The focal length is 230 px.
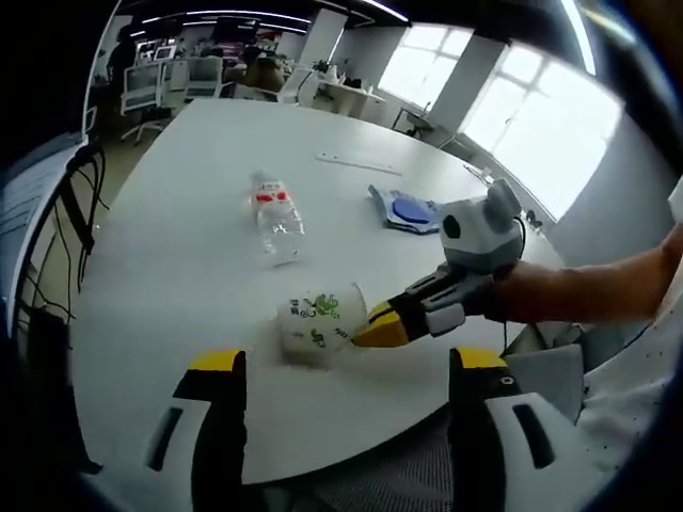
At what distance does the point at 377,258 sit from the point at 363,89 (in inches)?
153.64

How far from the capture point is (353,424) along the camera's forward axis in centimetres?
18.3

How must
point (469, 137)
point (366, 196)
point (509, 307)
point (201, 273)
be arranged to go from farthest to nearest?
point (469, 137) → point (366, 196) → point (201, 273) → point (509, 307)

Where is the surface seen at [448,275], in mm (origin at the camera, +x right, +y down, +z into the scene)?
(100, 22, 207)

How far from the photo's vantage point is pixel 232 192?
34.3 centimetres

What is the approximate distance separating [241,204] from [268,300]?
18.0 centimetres

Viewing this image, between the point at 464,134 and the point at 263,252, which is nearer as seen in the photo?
the point at 263,252

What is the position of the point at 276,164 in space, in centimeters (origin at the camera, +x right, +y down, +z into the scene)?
(-15.6, -19.6, 45.3)

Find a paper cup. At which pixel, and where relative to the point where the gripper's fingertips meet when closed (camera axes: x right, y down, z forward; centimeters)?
(320,323), offset (-2.1, 1.2, 6.7)

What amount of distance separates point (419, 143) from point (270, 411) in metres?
1.453

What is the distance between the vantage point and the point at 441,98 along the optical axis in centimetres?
252.6

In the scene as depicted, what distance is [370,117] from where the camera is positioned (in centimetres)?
314.9

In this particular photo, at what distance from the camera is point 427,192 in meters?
0.663

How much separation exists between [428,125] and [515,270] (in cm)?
312.1

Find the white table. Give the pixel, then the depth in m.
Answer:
[160,267], 0.209 m

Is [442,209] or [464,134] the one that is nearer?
[442,209]

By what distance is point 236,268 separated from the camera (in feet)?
0.842

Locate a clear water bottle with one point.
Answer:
(275, 221)

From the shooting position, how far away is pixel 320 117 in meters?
0.849

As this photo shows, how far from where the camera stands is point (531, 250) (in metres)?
0.839
